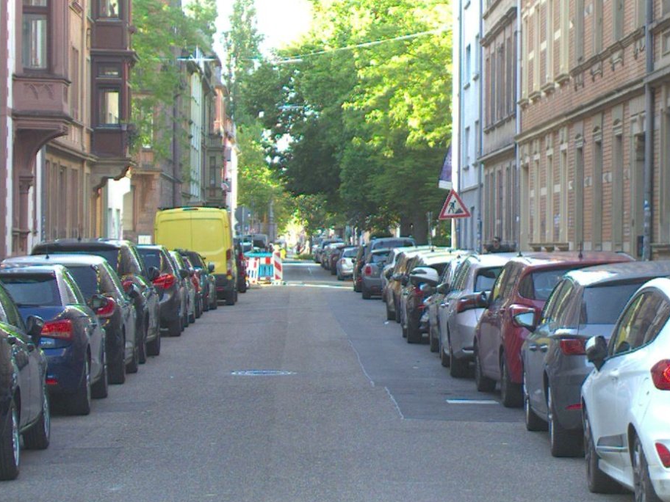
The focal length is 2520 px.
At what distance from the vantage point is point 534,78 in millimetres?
67492

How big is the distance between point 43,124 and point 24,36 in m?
2.71

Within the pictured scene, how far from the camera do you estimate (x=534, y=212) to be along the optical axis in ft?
220

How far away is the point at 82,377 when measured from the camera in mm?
22335

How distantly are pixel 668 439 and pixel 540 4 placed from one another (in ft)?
169

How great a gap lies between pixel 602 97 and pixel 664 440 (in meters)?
38.2

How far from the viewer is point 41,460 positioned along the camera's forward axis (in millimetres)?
18191

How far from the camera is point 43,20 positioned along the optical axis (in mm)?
55069

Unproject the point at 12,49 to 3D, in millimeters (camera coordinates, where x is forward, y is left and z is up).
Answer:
(52123, 6669, 4148)

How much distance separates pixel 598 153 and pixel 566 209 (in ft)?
19.7

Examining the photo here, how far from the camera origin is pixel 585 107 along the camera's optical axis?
54820mm

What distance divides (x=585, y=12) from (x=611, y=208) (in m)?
6.73

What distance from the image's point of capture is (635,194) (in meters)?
45.8

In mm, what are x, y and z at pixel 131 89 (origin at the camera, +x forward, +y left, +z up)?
(77331, 6238, 4939)

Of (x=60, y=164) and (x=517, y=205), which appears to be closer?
(x=60, y=164)

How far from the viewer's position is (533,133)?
67875mm

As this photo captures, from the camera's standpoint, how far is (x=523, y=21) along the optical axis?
69.6 m

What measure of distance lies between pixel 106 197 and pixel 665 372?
59.9 m

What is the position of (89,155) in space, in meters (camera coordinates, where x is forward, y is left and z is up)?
(68.46, 6.66, 2.57)
